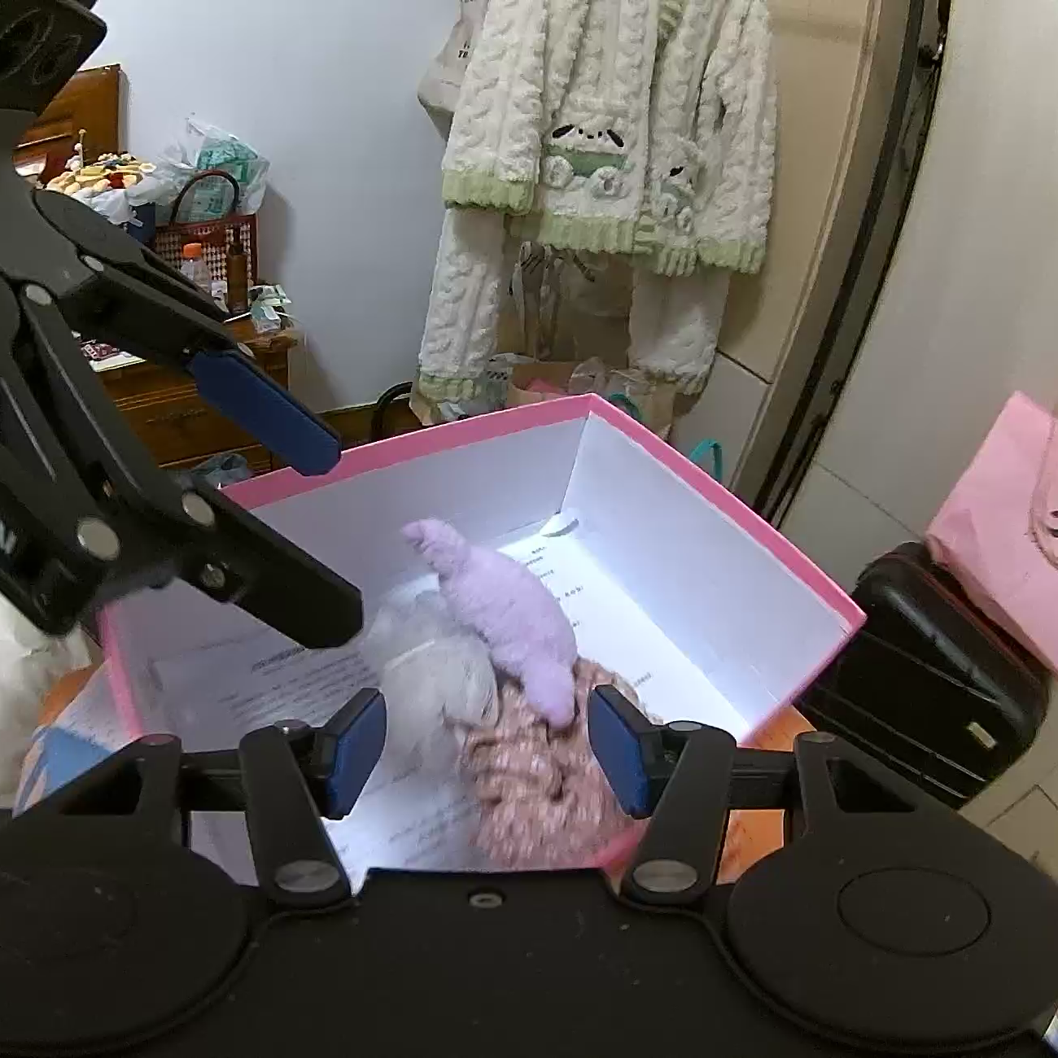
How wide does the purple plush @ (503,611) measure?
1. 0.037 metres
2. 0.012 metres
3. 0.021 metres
1
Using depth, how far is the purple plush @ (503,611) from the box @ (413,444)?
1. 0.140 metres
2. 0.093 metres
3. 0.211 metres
2
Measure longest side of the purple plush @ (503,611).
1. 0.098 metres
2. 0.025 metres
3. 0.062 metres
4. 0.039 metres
1
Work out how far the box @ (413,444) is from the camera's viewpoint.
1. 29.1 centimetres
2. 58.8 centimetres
1
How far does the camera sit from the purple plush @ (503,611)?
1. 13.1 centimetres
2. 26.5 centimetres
2
